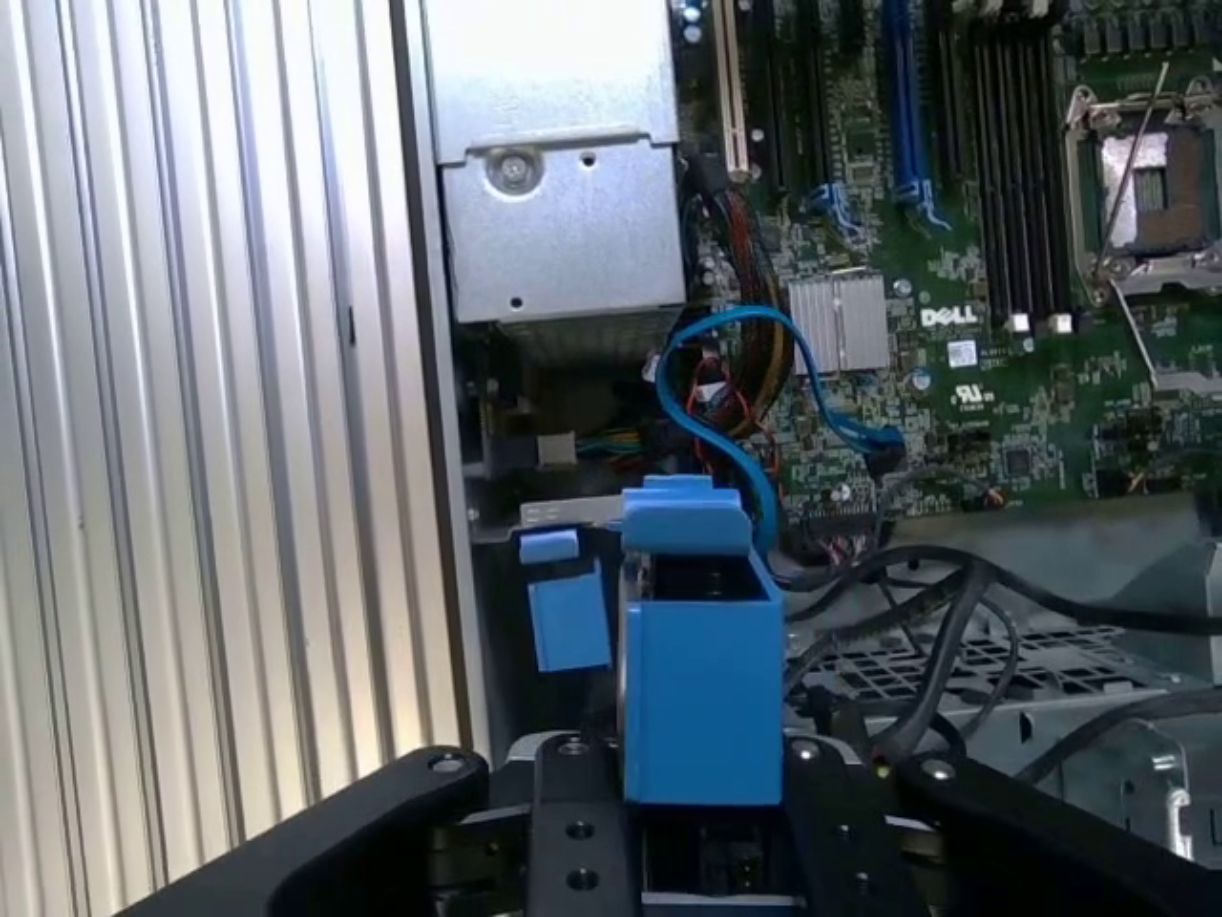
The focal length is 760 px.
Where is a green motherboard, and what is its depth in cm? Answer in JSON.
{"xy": [1058, 415], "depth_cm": 35.6}
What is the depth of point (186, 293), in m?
0.360
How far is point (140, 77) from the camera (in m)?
0.358
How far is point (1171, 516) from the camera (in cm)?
36.7
